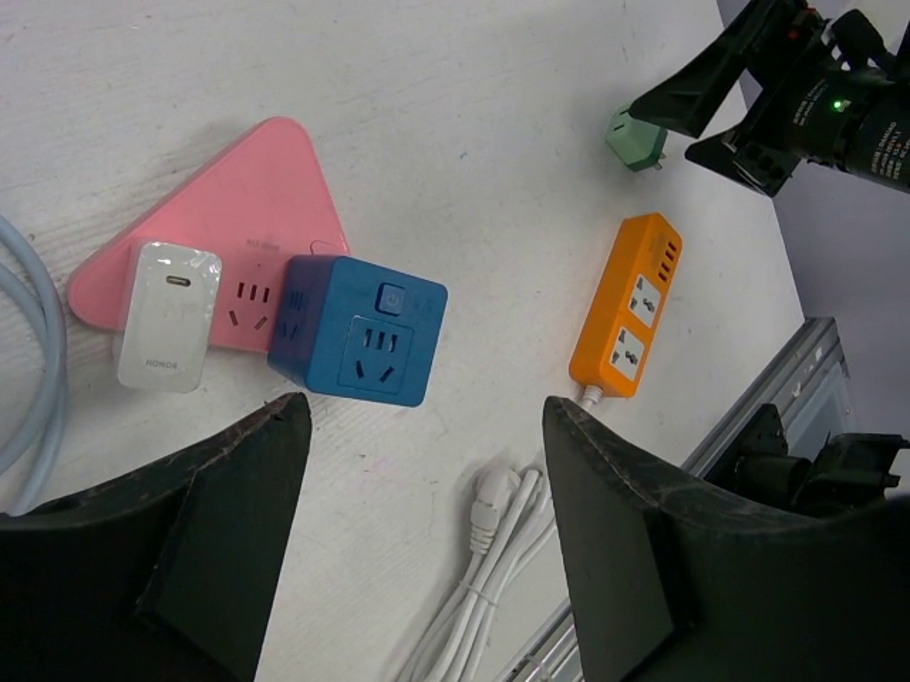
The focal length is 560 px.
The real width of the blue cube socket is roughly 7.8 centimetres.
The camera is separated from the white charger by 20.6 centimetres.
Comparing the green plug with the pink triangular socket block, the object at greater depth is the green plug.
